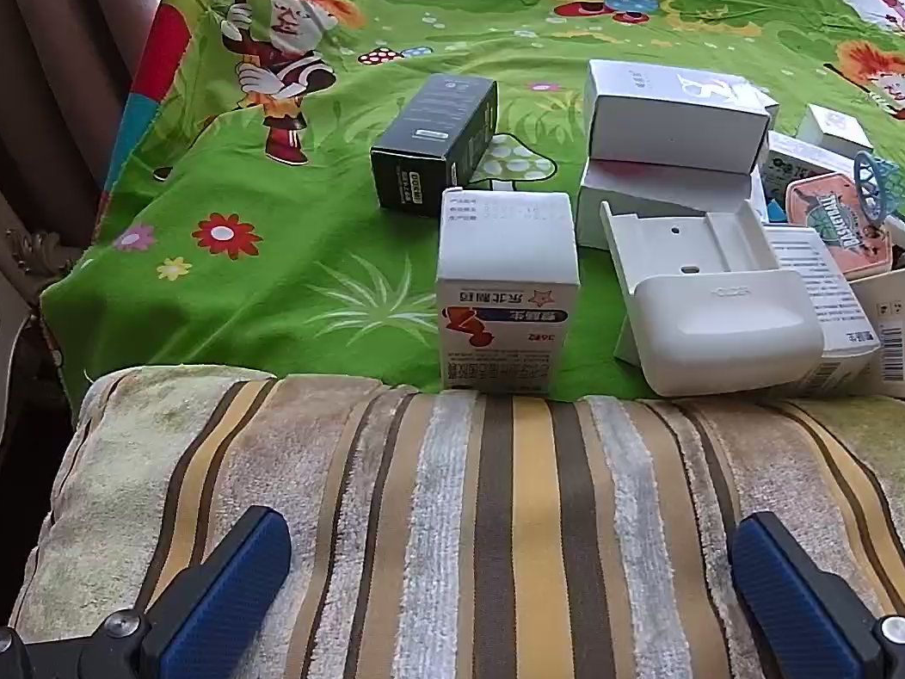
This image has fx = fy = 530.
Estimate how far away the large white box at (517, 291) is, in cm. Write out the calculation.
Real size ≈ 3.9 cm
Edge pixels: (436, 288), (576, 294)
Apparent size = sqrt((576 - 436)^2 + (294 - 288)^2) = 140 px
Depth = focal length * real size / apparent size = 530 * 3.9 / 140 = 14.8 cm
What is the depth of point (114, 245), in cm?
20.6
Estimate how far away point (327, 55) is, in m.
0.365
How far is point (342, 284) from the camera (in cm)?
22.7
